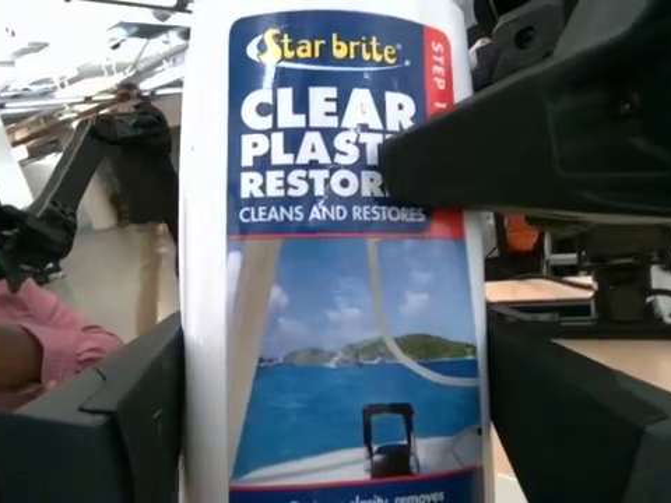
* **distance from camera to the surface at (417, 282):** 4in
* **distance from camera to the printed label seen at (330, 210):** 4in
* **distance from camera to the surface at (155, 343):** 3in
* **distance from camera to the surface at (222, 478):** 3in
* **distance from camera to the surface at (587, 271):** 22in
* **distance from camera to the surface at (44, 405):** 2in
